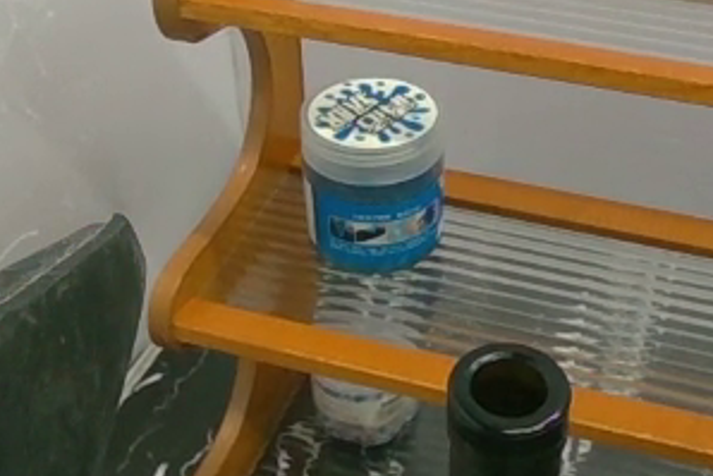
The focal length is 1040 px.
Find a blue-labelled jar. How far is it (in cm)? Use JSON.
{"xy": [372, 118], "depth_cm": 45.7}
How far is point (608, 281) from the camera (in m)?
0.481
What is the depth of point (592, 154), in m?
0.688
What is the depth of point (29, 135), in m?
0.540
